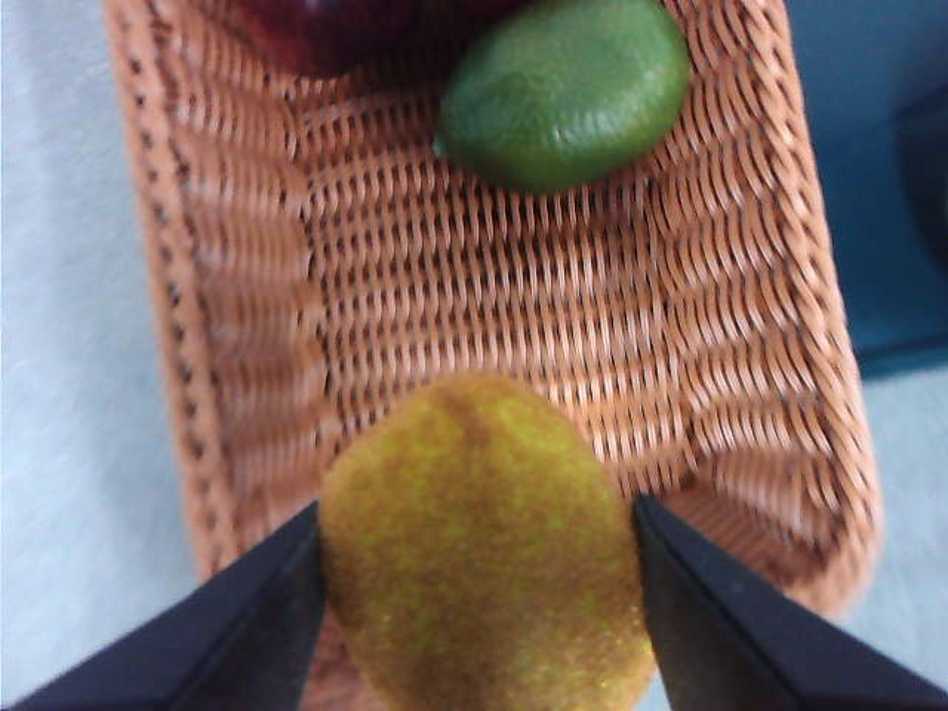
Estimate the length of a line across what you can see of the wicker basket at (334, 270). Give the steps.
Real span ≈ 20.0 cm
Edge pixels: (156, 305), (840, 305)
Span in pixels = 840 - 156 = 684 px
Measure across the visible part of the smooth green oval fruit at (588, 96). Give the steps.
Real span ≈ 7.7 cm
Edge pixels: (445, 96), (683, 96)
Span in pixels = 683 - 445 = 238 px
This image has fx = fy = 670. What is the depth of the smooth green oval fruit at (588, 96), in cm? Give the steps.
Distance = focal length · real span / span in pixels = 670 · 7.7 / 238 = 21.7 cm
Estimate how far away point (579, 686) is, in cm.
9.9
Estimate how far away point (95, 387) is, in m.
0.26
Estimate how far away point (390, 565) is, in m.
0.10
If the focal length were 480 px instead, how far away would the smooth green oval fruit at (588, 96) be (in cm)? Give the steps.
Distance = focal length · real span / span in pixels = 480 · 7.7 / 238 = 15.5 cm
